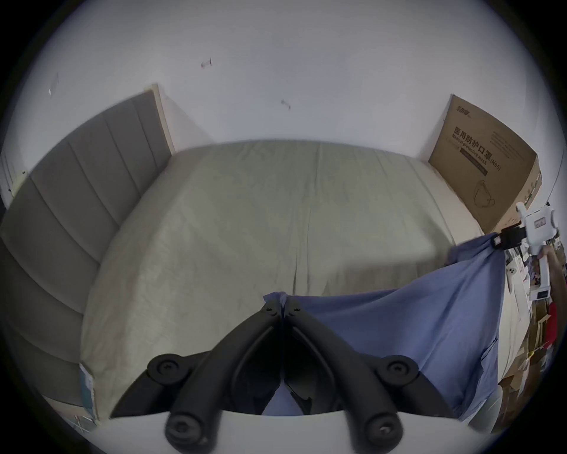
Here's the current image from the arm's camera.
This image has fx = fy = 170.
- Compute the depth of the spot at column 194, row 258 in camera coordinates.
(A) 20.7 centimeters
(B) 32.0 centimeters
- (B) 32.0 centimeters
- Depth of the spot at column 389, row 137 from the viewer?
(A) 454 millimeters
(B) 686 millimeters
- (B) 686 millimeters
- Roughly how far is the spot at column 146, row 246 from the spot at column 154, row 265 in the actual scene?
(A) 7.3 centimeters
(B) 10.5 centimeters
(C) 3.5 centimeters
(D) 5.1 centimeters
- (A) 7.3 centimeters
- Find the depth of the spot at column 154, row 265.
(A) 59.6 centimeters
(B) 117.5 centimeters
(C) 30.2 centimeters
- (C) 30.2 centimeters
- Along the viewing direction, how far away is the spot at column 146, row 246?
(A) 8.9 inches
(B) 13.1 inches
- (B) 13.1 inches
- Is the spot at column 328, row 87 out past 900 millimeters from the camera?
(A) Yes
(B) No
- (B) No
